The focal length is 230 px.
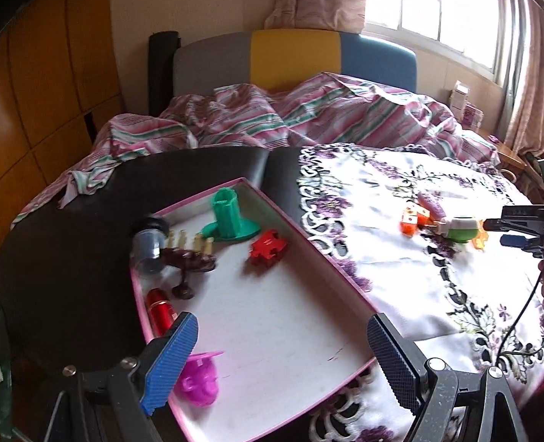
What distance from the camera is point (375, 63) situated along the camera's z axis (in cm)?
77.6

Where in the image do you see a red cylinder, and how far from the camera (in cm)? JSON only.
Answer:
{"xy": [161, 310], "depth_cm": 19.7}

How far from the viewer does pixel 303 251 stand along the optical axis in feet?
0.836

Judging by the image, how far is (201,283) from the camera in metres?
0.244

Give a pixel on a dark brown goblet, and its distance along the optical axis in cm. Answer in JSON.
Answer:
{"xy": [187, 266], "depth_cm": 22.0}

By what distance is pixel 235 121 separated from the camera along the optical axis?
0.664 m

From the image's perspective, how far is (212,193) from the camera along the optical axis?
1.105ft

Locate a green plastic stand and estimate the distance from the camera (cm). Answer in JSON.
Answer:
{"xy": [229, 218], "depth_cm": 27.1}

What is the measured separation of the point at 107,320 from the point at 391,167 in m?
0.565

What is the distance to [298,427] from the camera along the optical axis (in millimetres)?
133

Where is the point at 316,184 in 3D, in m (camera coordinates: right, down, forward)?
(0.074, -0.062, 0.388)

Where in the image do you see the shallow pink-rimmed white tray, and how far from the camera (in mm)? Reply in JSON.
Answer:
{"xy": [333, 279], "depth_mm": 223}

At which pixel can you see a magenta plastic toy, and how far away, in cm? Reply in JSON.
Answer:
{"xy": [200, 380], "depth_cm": 13.8}

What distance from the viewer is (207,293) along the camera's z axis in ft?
0.769

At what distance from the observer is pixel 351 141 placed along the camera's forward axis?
0.642 meters

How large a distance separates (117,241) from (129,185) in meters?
0.187

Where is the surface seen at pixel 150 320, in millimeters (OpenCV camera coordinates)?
(-120, 93, 191)

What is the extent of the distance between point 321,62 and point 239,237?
2.956ft

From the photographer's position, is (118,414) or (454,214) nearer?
(118,414)

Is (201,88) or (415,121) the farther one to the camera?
(201,88)

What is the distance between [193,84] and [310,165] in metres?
0.818
